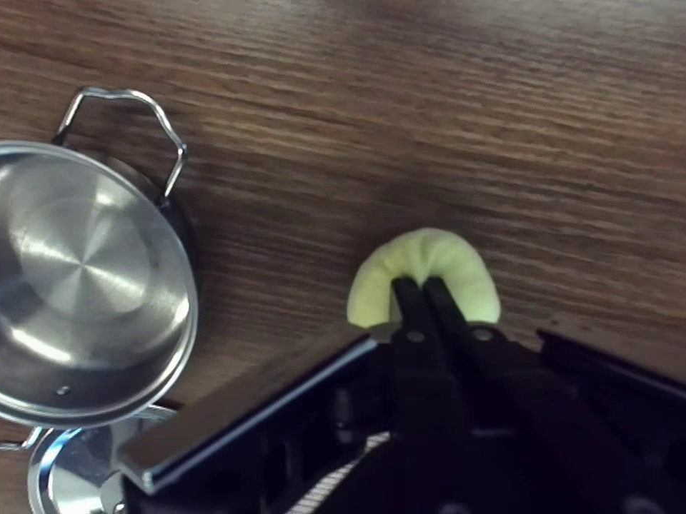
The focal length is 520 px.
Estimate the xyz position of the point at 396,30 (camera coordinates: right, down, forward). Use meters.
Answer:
(0.016, -0.069, 0.160)

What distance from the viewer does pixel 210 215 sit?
7.09 inches

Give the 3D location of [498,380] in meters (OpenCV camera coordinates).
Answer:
(0.029, 0.023, 0.099)

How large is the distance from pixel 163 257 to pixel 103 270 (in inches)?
0.96

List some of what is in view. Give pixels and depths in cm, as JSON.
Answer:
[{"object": "silver pot", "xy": [86, 264], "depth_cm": 18.3}, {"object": "toy", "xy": [426, 247], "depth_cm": 16.4}]

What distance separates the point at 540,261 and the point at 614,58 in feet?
0.22

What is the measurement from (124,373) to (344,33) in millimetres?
141

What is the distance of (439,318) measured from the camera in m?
0.13

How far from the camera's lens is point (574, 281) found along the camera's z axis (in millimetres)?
186

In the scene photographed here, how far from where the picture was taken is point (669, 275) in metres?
0.18

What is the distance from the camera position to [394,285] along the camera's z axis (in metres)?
0.16

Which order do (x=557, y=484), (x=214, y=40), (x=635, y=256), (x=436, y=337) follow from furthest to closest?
(x=635, y=256) → (x=214, y=40) → (x=436, y=337) → (x=557, y=484)

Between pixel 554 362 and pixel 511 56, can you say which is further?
pixel 511 56

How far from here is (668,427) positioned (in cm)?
9.8

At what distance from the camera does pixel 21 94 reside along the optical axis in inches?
6.62

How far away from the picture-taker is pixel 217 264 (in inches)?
7.32

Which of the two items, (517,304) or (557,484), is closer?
(557,484)

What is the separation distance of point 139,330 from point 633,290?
17.7cm
